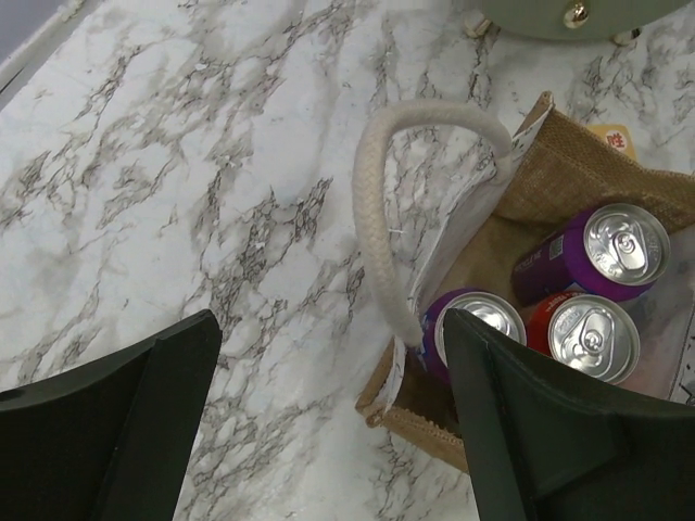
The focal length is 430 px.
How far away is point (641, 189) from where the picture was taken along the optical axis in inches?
10.00

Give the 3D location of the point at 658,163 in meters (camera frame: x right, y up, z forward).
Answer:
(0.294, 0.099, 0.403)

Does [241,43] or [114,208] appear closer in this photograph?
[114,208]

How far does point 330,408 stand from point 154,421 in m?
0.26

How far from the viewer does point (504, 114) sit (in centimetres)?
41.7

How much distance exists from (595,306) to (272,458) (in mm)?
261

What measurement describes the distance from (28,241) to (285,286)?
0.24 metres

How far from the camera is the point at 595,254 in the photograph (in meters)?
0.26

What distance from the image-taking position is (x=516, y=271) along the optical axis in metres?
0.36

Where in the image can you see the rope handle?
(375, 217)

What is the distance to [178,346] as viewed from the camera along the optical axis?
0.370ft

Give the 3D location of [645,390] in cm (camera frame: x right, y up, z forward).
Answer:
(17.0, -7.1, 24.3)

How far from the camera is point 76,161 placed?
0.41 meters

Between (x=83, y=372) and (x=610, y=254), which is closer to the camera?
(x=83, y=372)

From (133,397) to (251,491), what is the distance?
0.945 ft

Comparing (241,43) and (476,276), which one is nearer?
(476,276)

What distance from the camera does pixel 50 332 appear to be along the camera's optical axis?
1.199 ft

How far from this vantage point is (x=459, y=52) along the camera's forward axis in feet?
1.43
